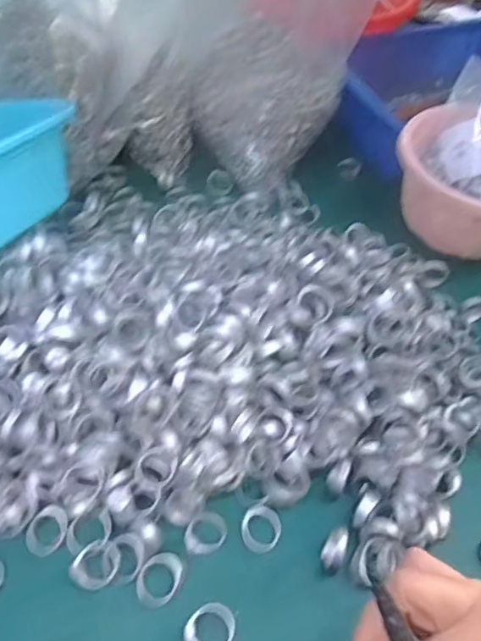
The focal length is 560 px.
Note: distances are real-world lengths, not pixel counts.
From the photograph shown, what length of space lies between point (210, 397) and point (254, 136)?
0.291 m

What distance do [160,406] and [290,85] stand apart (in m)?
0.356

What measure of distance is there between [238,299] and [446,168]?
0.879ft

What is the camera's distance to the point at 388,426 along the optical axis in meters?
0.377

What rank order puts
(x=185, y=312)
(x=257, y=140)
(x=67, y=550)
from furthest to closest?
1. (x=257, y=140)
2. (x=185, y=312)
3. (x=67, y=550)

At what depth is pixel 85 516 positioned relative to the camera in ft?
1.168

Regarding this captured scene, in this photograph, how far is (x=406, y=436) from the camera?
36.7cm

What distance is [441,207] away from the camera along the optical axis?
0.482 meters

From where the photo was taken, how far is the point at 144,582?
1.111 feet

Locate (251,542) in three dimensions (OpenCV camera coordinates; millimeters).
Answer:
(7, 138, 353)

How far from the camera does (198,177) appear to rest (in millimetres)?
574

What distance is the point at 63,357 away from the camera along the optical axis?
37.3 centimetres

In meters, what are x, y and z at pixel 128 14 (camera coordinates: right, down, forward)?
(-0.097, -0.265, 0.487)

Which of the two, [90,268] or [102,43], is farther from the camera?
[102,43]

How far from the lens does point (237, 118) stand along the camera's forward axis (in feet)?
1.791

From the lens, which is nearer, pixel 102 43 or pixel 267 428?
pixel 267 428

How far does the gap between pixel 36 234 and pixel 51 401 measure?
0.133m

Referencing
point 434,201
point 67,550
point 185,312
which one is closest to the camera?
point 67,550

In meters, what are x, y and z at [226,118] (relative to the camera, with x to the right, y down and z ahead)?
(-0.013, -0.198, 0.550)

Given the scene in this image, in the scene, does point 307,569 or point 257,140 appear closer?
point 307,569

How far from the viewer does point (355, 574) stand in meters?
0.344

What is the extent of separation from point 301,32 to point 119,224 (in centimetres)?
26.0

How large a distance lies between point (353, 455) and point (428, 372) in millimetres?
88
